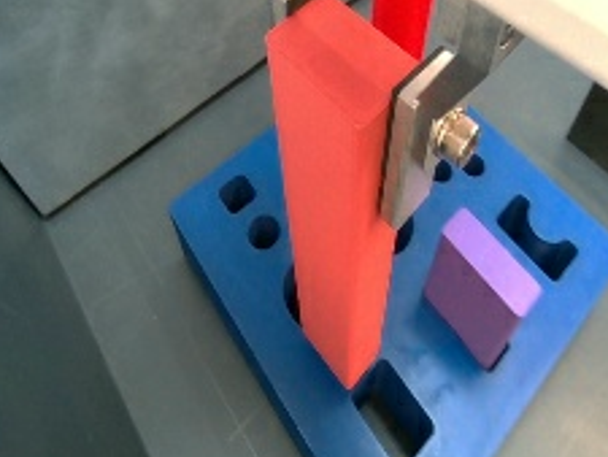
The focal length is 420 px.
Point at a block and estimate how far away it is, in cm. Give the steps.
Location: (474, 285)
Edges: (445, 318), (510, 253)
Apparent span = √((510 − 445)² + (318 − 253)²) = 92 px
True span ≈ 5.1 cm
Distance from the camera = focal length × true span / apparent span = 420 × 5.1 / 92 = 23.3 cm
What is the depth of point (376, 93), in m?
0.122
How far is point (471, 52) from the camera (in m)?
0.112
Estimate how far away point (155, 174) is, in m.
0.378
